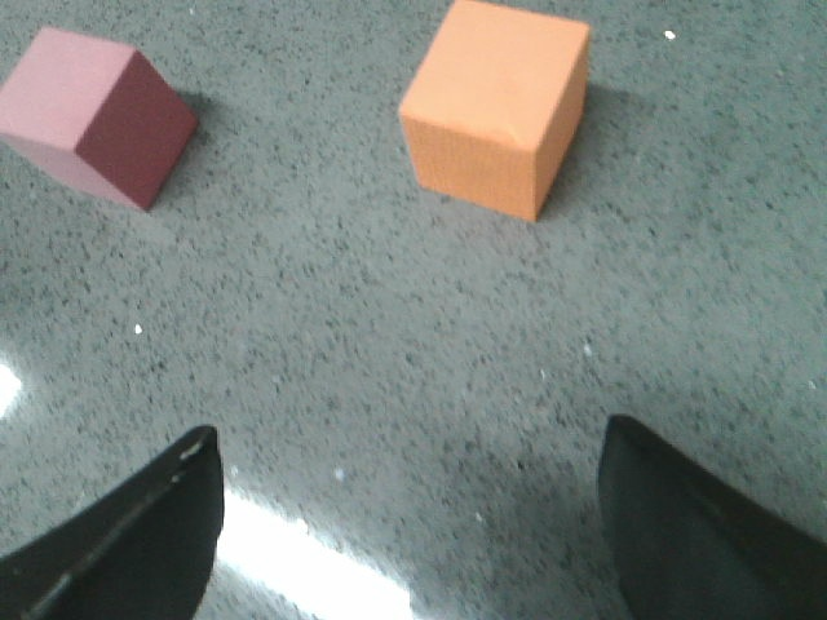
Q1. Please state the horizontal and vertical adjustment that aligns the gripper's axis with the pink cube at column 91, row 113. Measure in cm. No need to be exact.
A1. left: 15 centimetres, up: 5 centimetres

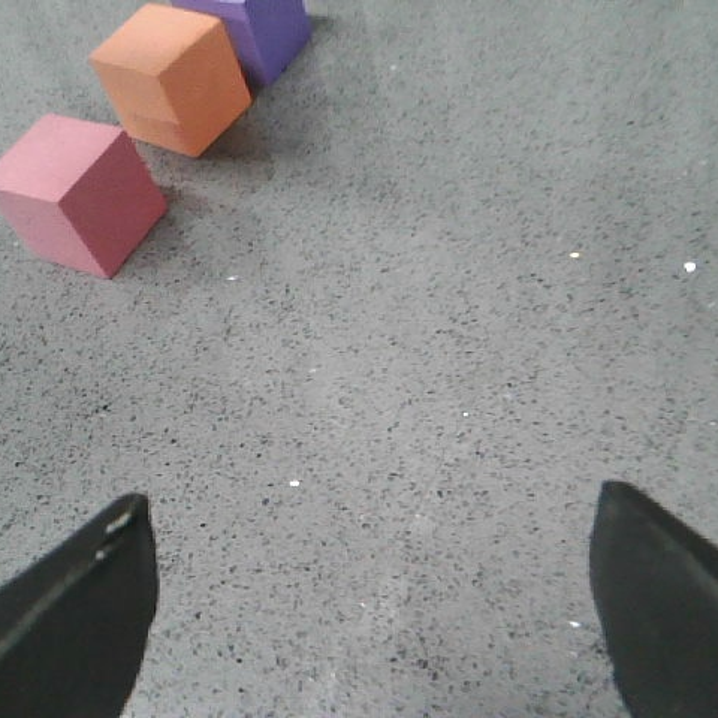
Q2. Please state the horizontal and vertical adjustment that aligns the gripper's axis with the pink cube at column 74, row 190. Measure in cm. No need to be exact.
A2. left: 16 centimetres, up: 1 centimetre

